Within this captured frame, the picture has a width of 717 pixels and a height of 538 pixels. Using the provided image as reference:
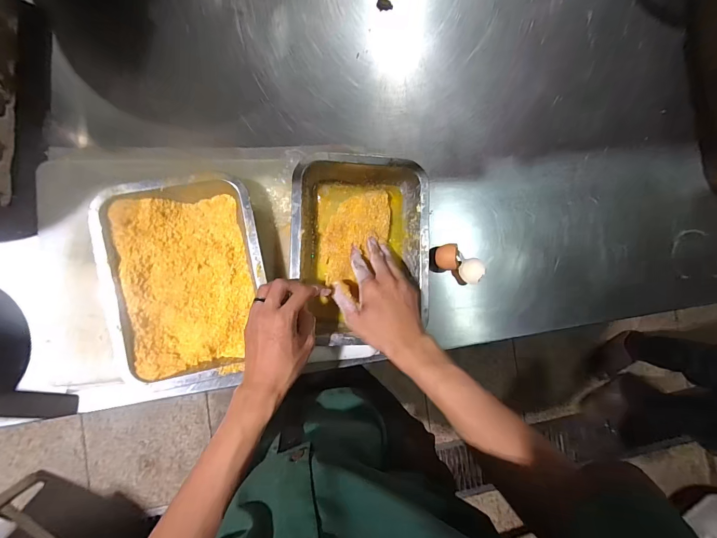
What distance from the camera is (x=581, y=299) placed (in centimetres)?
62.0

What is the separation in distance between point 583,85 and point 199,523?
81.9cm

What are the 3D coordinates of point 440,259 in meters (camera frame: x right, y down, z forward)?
(0.126, -0.014, 0.543)

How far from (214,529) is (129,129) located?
0.522 m

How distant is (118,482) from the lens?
123.2 centimetres

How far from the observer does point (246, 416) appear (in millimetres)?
377

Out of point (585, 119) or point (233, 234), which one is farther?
point (585, 119)

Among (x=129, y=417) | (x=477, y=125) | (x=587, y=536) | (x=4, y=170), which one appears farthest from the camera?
(x=129, y=417)

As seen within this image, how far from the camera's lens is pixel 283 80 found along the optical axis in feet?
1.780

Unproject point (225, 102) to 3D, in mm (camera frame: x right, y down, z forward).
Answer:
(-202, -254, 539)

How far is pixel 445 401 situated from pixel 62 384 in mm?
491

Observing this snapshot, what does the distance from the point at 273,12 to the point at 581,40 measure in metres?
0.520

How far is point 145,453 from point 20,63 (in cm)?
125.7

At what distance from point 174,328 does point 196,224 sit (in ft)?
0.480

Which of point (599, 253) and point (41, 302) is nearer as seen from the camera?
point (41, 302)

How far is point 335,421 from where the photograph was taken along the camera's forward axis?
1.407 feet

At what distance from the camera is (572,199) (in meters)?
0.609

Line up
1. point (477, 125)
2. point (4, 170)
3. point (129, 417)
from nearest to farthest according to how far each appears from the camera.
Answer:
point (4, 170), point (477, 125), point (129, 417)

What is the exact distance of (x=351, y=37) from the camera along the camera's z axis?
0.557m

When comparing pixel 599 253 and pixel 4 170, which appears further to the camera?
pixel 599 253

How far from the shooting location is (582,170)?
0.611 m

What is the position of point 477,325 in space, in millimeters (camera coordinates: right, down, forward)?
(207, 99, 615)

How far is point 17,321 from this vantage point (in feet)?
1.558
